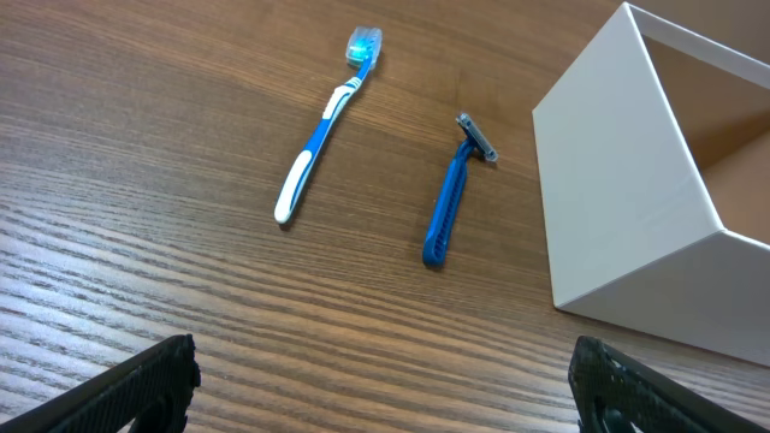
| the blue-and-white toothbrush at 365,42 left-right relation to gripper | left |
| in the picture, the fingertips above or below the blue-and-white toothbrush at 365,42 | below |
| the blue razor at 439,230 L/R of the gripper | right |
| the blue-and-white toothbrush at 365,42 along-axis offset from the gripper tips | 10 inches |
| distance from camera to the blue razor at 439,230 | 9 inches |
